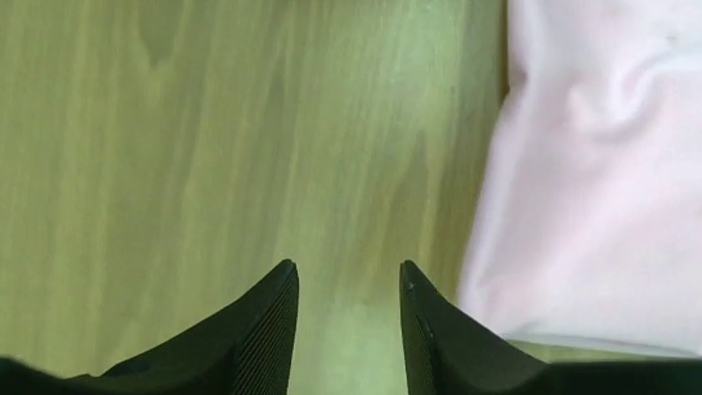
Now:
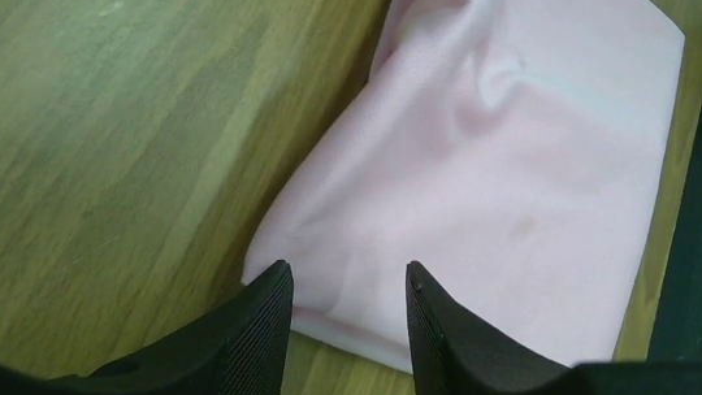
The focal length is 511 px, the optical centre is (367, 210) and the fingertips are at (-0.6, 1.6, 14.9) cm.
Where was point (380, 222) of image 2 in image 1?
[556, 250]
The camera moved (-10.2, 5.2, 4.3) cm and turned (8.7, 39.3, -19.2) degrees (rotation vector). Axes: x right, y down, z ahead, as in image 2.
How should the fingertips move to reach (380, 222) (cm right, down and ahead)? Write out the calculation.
Match in image 1: (556, 250)
Lens distortion: small
Corrected for the turn = (556, 250) rotated by (-8.7, -39.3, 19.2) degrees = (158, 332)
Parallax in x = 158 - 380 = -222 px
Pixels from centre = 158 - 367 = -209 px
Depth = (focal length · move right - pixels from centre · move ahead) / parallax = (511 · (-10.2) - (-209) · 4.3) / (-222) = (-5212.2 - (-898.7)) / (-222) = -4313.5 / (-222) = 19.4 cm
Right of the camera = (x - centre x) · depth / focal length = (380 - 367) · 19.4 / 511 = 0.5 cm
Down from the camera = (y - centre y) · depth / focal length = (222 - 210) · 19.4 / 511 = 0.5 cm
Offset = (right, down, depth) - fingertips = (0.5, 0.5, 19.4) - (-0.6, 1.6, 14.9) = (1.1, -1.1, 4.5) cm
If I closed now, would that point be between the fingertips? no
